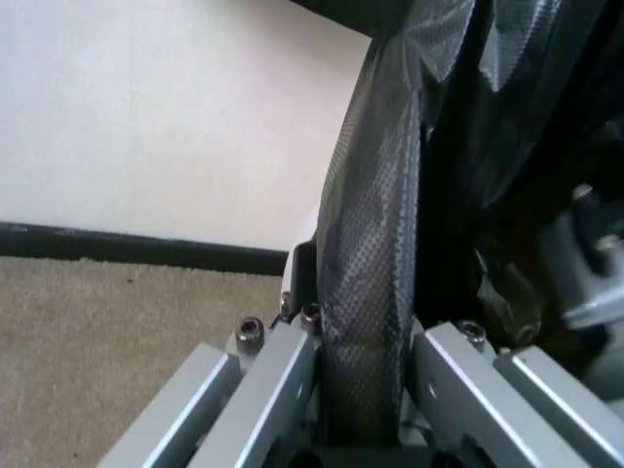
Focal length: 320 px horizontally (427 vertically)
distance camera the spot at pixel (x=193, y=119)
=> Depth: 45.6 cm.
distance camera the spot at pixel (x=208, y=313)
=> Depth: 57.6 cm.
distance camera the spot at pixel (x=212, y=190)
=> Depth: 53.4 cm.
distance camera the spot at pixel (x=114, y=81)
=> Depth: 40.2 cm.
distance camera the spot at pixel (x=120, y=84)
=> Depth: 40.5 cm.
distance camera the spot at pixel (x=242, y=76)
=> Depth: 43.7 cm.
